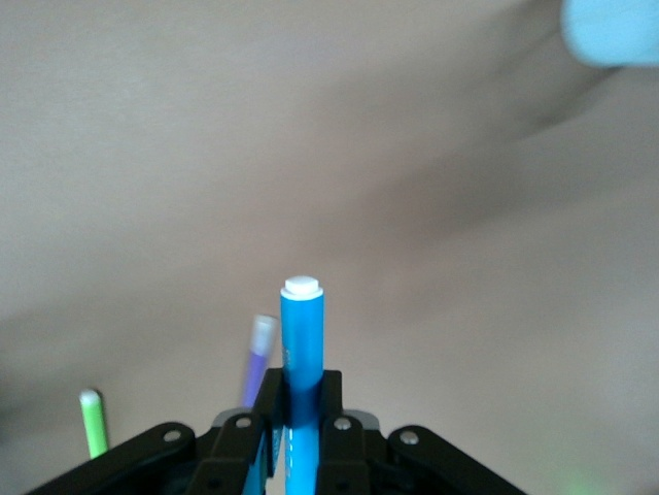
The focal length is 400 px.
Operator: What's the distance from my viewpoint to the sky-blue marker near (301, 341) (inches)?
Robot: 5.5 inches.
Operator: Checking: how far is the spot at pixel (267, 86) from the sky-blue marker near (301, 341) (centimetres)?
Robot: 21.4 centimetres.
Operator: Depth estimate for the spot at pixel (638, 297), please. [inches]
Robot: 14.7 inches.
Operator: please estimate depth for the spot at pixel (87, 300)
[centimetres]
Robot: 35.4 centimetres.
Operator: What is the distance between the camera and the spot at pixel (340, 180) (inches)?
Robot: 12.5 inches.
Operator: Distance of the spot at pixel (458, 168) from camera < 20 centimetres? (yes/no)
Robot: No.
